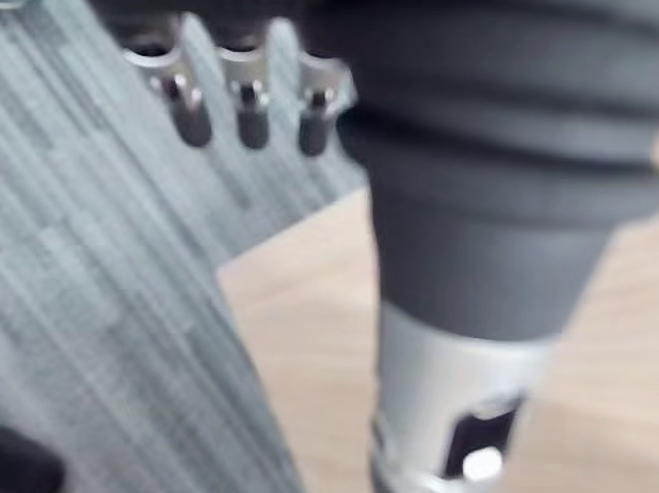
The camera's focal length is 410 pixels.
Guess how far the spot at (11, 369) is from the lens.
roughly 0.477 m
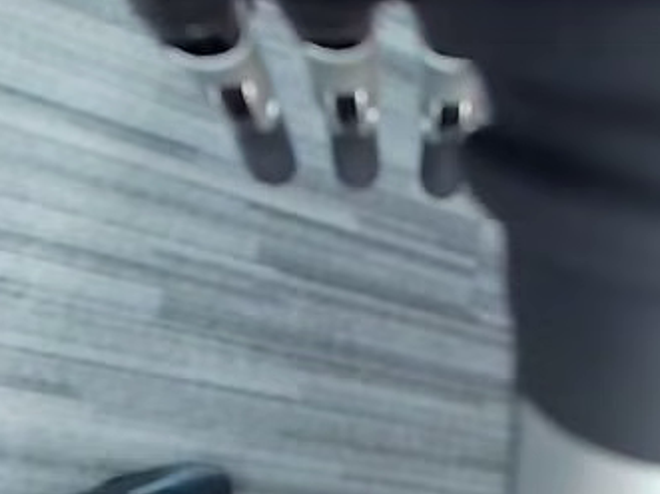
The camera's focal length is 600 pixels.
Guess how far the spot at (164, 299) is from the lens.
roughly 0.601 m
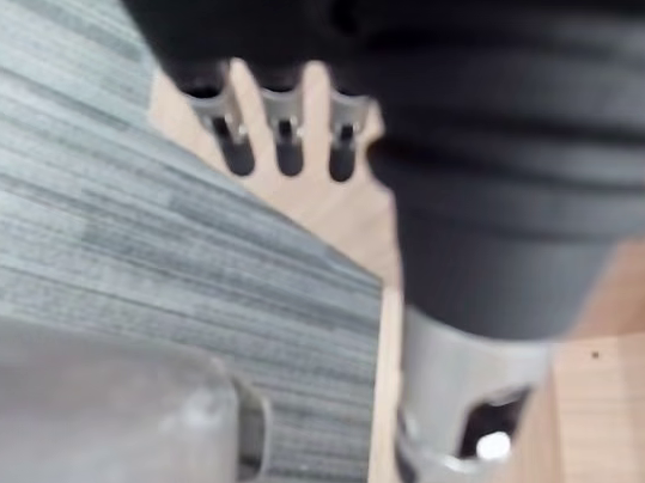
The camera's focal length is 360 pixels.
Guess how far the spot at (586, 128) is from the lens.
roughly 0.043 m
